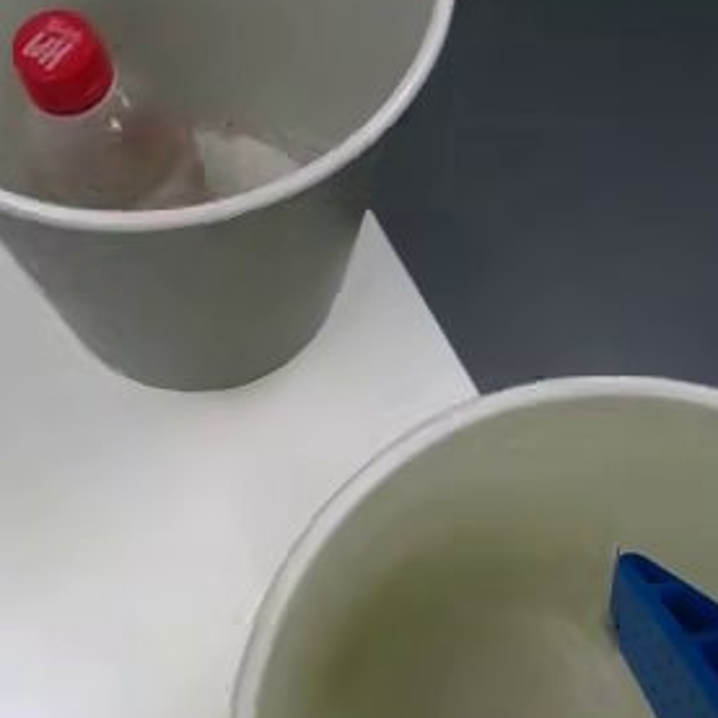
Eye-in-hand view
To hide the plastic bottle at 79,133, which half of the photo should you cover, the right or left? left
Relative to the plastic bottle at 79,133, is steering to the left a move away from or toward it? toward
